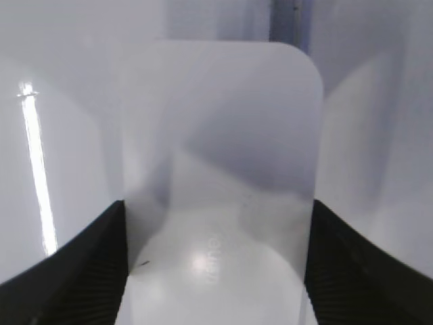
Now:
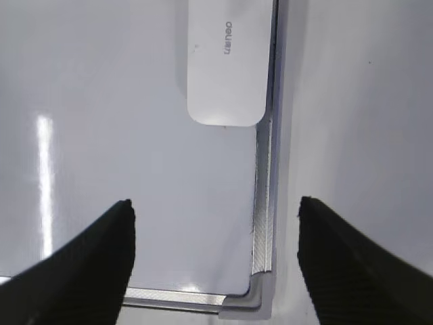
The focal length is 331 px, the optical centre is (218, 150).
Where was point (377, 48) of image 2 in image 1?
out of view
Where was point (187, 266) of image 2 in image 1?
out of view
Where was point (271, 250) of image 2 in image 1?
out of view
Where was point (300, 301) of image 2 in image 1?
out of view
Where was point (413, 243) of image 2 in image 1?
out of view
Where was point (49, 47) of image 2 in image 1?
out of view
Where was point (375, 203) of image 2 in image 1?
out of view
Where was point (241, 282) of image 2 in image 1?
out of view
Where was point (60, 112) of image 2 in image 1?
out of view
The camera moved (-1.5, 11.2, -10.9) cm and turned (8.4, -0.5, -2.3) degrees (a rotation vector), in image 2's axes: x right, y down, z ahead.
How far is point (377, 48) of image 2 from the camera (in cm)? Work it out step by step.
Match in image 1: out of view, so can't triangulate
Depth: about 27.3 cm
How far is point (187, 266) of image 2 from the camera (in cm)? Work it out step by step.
Match in image 1: out of view, so can't triangulate
Depth: about 31.5 cm
